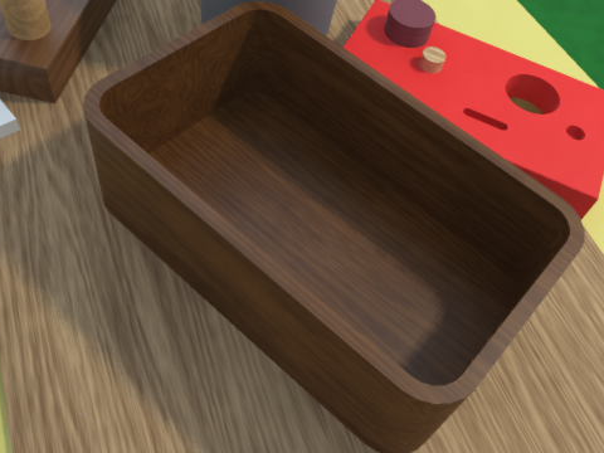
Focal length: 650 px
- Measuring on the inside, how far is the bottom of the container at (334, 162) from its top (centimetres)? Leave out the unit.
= 5.6
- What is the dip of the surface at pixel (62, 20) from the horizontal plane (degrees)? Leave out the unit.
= 0
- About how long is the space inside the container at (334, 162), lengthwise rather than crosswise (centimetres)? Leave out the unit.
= 18.7
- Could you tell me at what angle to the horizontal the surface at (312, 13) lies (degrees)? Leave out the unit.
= 86
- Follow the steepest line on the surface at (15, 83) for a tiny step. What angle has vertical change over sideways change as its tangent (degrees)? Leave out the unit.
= 90
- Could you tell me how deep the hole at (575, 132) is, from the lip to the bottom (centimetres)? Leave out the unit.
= 0.6
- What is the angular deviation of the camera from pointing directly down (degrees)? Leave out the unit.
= 35
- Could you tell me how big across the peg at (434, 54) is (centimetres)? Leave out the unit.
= 1.4
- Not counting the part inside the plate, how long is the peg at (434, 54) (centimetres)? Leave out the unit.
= 0.8
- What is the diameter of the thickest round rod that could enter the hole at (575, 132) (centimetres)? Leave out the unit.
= 1.1
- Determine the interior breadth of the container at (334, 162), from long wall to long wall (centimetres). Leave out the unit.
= 10.7
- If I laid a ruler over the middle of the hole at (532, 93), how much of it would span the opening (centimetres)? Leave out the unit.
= 3.4
